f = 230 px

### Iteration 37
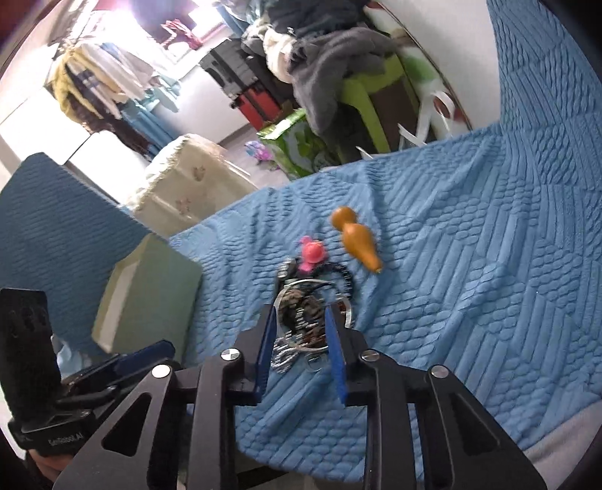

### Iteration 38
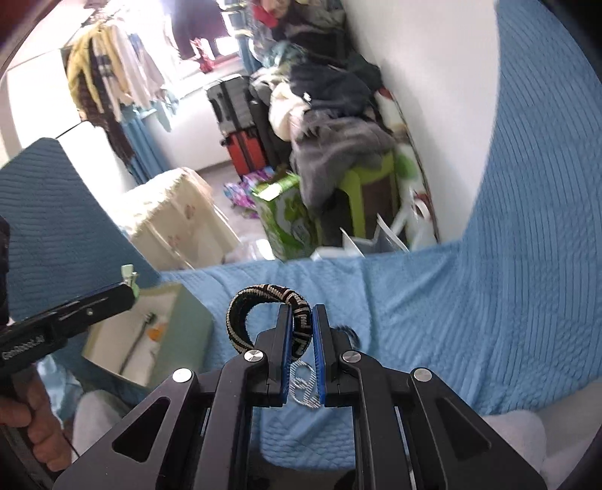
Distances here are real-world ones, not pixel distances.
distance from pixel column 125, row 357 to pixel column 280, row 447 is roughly 399 mm
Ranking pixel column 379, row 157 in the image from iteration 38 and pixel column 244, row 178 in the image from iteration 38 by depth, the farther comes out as pixel column 244, row 178 in the image from iteration 38.
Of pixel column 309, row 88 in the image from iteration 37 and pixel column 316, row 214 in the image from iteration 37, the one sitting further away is pixel column 309, row 88 in the image from iteration 37.
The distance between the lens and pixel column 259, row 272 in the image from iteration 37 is 278 mm.
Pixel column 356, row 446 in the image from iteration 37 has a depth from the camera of 129 mm.
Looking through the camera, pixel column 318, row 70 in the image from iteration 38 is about 763 mm away.
